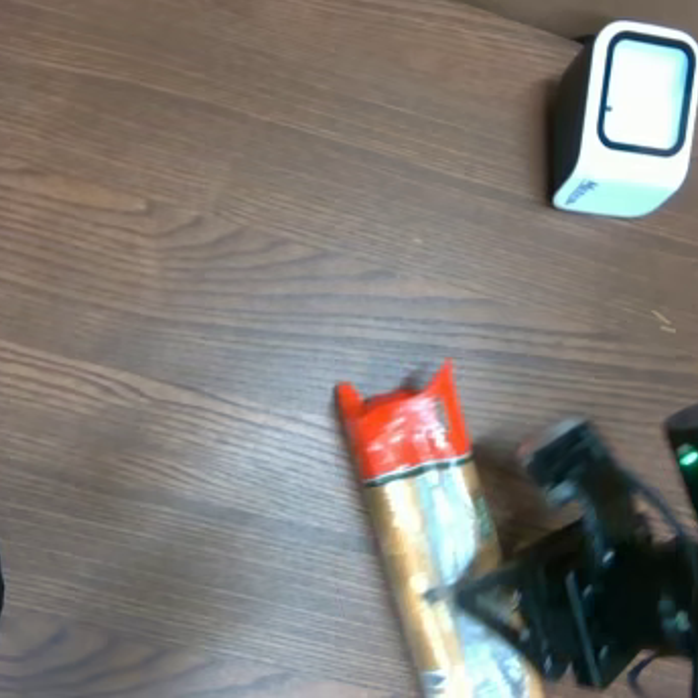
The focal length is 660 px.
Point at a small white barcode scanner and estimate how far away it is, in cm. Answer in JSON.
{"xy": [630, 82], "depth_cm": 47.4}
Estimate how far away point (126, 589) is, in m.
0.41
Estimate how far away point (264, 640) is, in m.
0.42
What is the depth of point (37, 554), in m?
0.40
